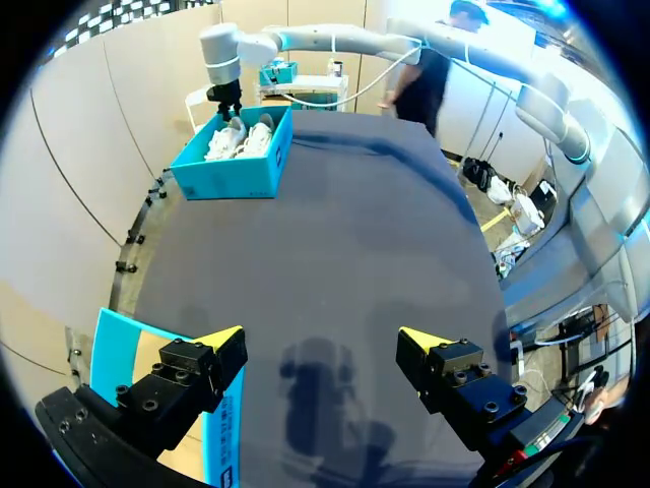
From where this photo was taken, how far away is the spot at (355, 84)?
Roughly 171.7 centimeters.
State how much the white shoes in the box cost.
I can't tell the price of the white shoes from a photo.
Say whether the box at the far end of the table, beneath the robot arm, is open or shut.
The box at the far end of the table is open.
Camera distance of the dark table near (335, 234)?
Looks like 51.9 centimeters.
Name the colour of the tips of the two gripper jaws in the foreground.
Yellow
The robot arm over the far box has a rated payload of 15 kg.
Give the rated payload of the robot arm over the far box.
15 kg
